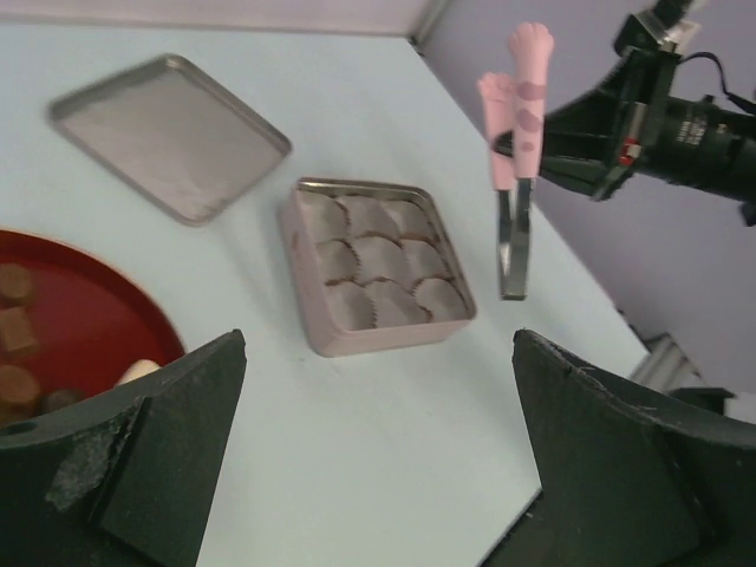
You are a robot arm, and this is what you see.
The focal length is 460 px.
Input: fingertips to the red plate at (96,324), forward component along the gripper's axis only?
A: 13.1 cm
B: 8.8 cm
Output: A
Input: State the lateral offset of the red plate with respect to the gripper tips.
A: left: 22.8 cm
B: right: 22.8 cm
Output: A
